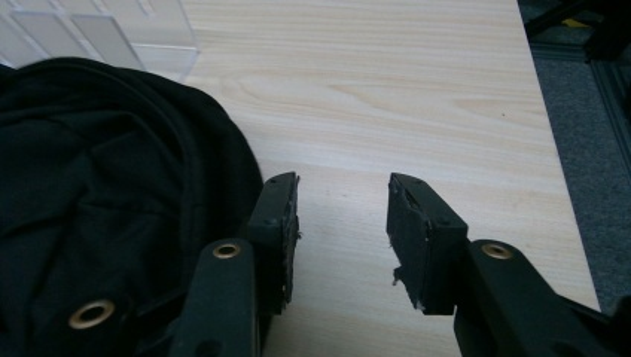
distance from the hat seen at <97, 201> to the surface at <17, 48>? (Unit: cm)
15.5 cm.
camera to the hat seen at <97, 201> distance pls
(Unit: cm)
13.0 cm.
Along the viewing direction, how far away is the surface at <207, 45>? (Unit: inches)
10.5 in.
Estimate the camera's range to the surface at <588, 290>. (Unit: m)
0.152 m.
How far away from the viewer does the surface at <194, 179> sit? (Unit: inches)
4.8 in.
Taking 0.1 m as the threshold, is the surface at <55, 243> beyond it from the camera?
Yep.
